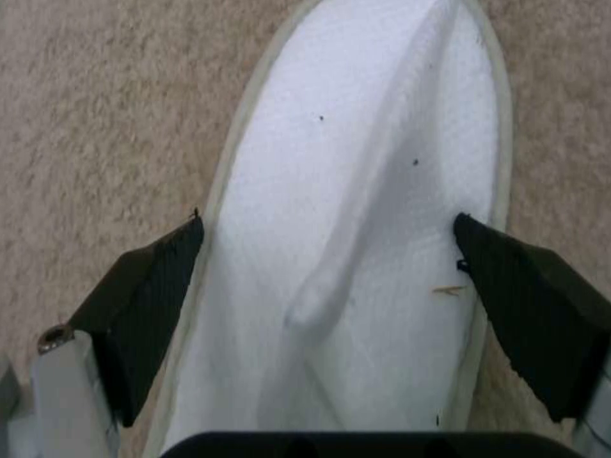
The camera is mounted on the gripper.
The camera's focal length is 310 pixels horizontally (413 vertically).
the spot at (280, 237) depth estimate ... 12.9 centimetres
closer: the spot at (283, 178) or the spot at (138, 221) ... The spot at (283, 178)
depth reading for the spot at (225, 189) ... 14.2 centimetres
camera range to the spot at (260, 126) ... 14.5 centimetres
